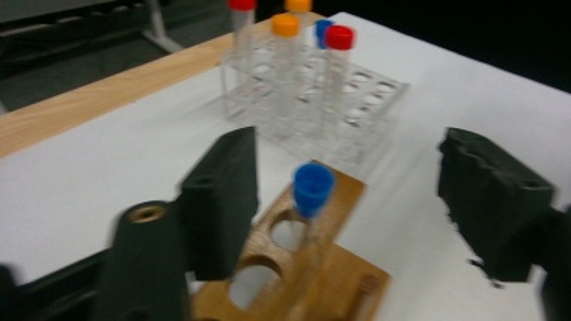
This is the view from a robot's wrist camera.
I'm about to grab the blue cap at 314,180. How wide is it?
14 mm
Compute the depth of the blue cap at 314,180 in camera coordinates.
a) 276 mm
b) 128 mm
b)
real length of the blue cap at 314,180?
21 mm
